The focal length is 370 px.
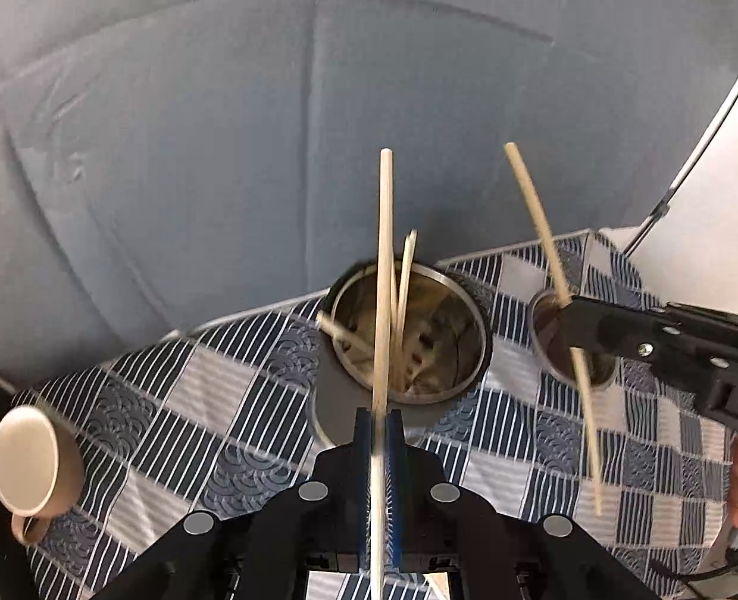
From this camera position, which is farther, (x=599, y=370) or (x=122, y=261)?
(x=599, y=370)

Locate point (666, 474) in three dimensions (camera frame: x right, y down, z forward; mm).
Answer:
(415, 231, 338)

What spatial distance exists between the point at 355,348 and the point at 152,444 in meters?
0.23

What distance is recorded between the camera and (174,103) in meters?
0.17

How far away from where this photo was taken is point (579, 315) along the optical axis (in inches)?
5.18

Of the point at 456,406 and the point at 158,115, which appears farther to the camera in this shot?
the point at 456,406

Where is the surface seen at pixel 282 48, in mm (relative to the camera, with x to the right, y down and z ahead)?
(-51, -149, 175)

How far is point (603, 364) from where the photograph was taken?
15.63 inches

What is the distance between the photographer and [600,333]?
0.12 m

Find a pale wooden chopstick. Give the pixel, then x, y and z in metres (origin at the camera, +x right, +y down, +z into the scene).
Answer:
[384,276], at (0.006, -0.009, 0.142)

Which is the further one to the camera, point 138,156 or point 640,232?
point 640,232

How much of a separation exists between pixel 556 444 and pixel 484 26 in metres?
0.41

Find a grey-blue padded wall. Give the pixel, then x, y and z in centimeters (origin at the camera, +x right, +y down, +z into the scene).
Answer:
[258,121], at (-7.2, -11.7, 21.1)

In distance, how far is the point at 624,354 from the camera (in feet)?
0.39

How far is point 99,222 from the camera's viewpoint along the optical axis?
207 mm

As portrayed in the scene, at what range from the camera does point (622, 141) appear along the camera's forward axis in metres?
0.39

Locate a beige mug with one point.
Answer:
(28, 466)

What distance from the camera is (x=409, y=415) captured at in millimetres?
201

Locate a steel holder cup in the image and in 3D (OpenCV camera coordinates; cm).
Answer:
[481,333], at (7.2, 2.1, 22.7)

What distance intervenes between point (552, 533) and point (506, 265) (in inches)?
18.81

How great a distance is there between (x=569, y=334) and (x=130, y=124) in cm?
25.9
